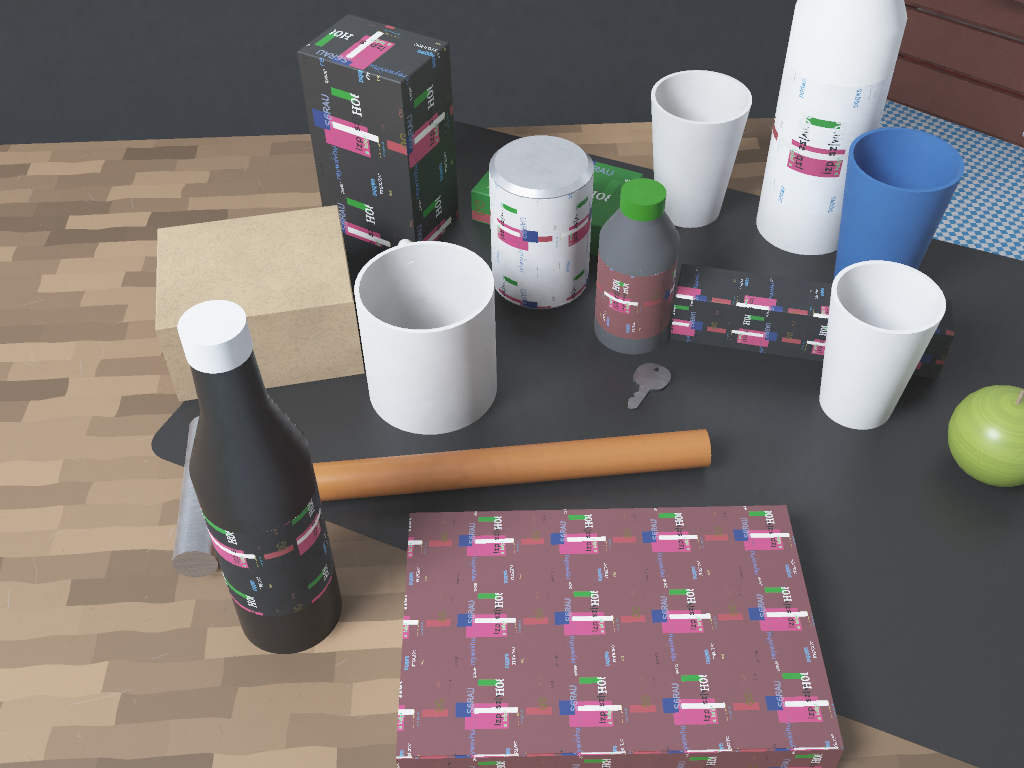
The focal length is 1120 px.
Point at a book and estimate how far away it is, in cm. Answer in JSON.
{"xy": [611, 642], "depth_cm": 61.5}
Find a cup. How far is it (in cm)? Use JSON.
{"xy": [891, 209], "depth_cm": 76.5}
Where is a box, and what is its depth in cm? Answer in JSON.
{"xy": [272, 290], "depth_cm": 75.4}
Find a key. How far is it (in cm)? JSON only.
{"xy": [648, 382], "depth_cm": 78.4}
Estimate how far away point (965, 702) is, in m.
0.615
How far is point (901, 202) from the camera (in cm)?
75.8
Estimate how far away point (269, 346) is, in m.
0.760
